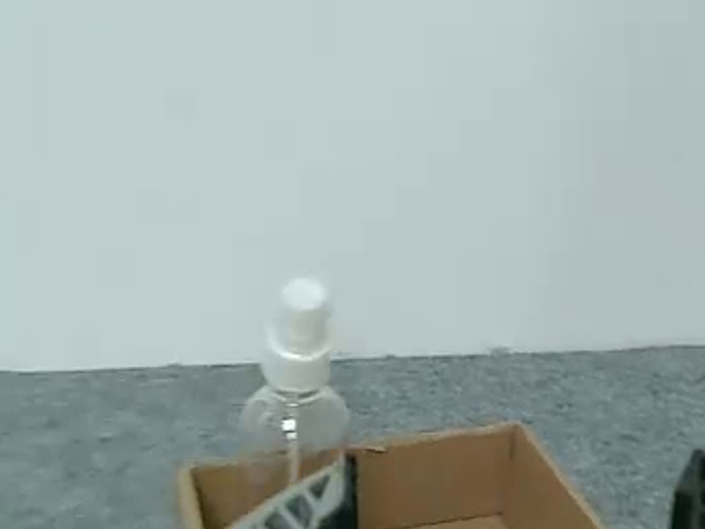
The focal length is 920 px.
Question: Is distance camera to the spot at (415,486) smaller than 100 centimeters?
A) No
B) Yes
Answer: B

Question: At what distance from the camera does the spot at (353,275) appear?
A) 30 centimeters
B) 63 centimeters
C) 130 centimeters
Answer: B

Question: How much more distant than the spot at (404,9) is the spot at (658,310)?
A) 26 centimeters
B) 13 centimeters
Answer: B

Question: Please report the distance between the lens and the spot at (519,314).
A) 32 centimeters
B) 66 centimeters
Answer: B

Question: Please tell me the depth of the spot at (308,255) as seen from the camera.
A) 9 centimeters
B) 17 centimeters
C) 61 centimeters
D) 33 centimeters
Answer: C

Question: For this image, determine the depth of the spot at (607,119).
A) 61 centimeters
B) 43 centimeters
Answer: A

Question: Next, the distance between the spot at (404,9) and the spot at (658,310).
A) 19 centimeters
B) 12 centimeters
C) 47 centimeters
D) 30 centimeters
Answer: D

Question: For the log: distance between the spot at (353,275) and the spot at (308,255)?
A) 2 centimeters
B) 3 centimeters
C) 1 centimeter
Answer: B

